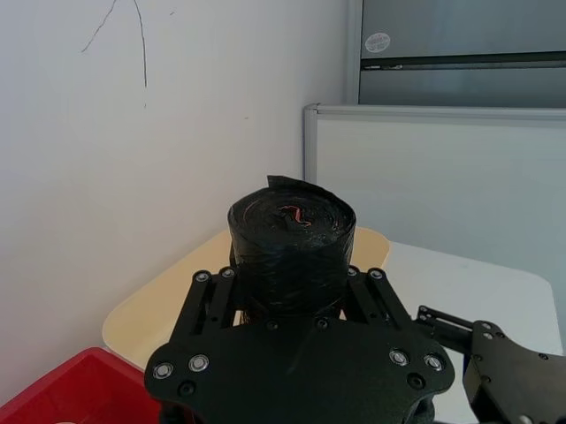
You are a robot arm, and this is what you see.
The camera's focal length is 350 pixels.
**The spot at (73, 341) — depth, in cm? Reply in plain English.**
The spot at (73, 341) sits 41.0 cm from the camera.

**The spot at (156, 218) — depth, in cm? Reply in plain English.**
The spot at (156, 218) sits 48.2 cm from the camera.

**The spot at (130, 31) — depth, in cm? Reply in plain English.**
The spot at (130, 31) sits 38.1 cm from the camera.

